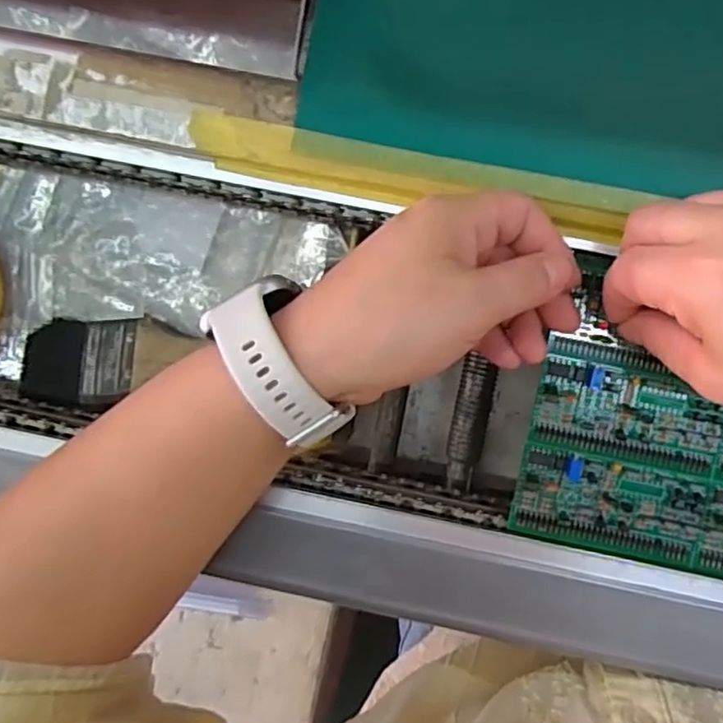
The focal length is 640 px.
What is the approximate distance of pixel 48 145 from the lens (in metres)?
0.304

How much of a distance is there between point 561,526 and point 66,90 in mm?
292

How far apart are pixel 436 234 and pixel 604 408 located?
0.118 meters

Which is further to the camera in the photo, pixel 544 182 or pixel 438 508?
pixel 438 508

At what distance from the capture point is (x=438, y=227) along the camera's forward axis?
227mm

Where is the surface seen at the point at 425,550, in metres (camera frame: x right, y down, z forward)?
(0.031, 0.085, 0.290)

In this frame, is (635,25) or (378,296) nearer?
(378,296)

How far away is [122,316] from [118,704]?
0.206 meters

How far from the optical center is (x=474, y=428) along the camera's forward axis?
35.5 cm

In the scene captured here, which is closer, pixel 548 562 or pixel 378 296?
pixel 378 296

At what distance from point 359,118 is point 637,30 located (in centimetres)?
12.5

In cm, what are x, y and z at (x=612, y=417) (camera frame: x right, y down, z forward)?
(11.4, 2.5, 27.8)

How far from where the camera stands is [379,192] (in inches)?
11.07

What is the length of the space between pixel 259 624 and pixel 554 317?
1.329ft

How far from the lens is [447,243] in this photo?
0.225 meters

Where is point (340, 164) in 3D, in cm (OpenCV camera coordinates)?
(-0.7, -8.5, 27.6)

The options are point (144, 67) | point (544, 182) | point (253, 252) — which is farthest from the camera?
point (253, 252)

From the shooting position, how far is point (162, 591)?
0.274 m

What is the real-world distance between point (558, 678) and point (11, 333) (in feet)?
1.184

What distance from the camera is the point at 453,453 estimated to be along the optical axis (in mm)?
359

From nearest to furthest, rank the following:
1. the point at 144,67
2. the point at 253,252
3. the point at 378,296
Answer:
the point at 378,296, the point at 144,67, the point at 253,252

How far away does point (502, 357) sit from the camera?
0.880 ft

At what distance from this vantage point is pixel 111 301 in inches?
15.43
